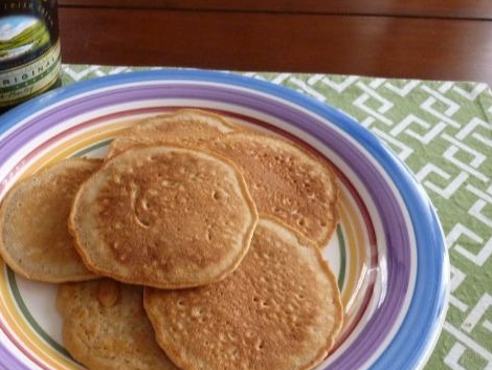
I'd like to know which is nearer the camera: the point at (392, 130) or the stack of pancakes at (185, 254).
1. the stack of pancakes at (185, 254) 2. the point at (392, 130)
1
Checking: how far is the pancake at (252, 317) from my camera right now?
1. 39 centimetres 2. 28 centimetres
1
How far from the pancake at (252, 317) is the stack of pancakes at (185, 254)?
1. 3 centimetres 2. 2 centimetres 3. 1 centimetre 4. 5 centimetres
4
Who's closer to the camera, the point at (202, 304) or the point at (230, 105)?
1. the point at (202, 304) 2. the point at (230, 105)
1
